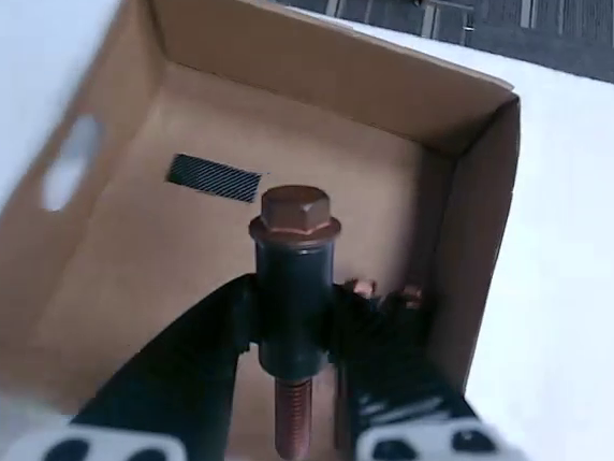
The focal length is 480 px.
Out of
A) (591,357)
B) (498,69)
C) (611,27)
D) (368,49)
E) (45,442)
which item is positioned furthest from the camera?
(611,27)

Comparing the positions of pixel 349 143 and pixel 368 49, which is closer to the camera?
pixel 368 49

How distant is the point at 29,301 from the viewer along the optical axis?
0.223 meters

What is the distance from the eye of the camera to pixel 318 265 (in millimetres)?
117

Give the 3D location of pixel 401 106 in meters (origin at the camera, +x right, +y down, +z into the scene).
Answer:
(0.050, -0.065, 0.253)

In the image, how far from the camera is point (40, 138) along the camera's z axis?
10.58 inches

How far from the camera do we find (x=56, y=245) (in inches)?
9.11

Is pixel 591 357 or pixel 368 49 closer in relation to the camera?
pixel 368 49

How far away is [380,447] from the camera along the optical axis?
0.254 feet

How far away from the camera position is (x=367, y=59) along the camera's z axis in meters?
0.230

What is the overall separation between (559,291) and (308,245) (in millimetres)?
200

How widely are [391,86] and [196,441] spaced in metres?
0.203

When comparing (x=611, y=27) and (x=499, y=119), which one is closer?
(x=499, y=119)

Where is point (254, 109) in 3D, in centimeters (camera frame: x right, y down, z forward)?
(-3.0, -7.0, 27.8)

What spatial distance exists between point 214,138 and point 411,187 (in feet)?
0.374

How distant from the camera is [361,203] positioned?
0.265 meters

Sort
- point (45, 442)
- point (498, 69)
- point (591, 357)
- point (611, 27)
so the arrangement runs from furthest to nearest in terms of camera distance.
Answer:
point (611, 27) > point (498, 69) > point (591, 357) > point (45, 442)

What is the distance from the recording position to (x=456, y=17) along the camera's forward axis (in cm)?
114.2

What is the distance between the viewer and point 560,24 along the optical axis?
115.3 cm

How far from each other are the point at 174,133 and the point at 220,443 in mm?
209

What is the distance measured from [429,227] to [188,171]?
0.135 meters

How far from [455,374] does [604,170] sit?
172 mm

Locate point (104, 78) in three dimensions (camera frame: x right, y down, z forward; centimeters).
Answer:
(-9.4, -7.1, 22.7)
